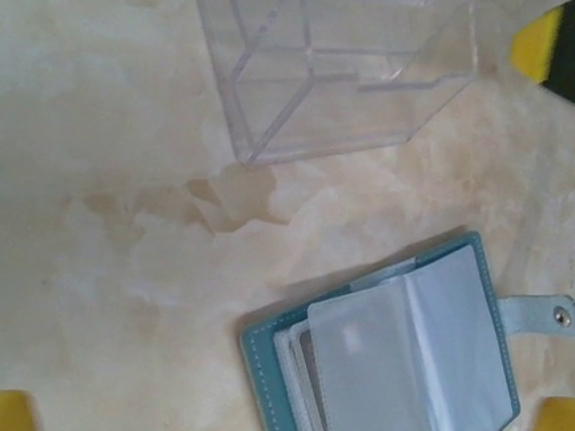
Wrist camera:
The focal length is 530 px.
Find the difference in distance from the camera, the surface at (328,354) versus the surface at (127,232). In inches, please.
around 1.0 in
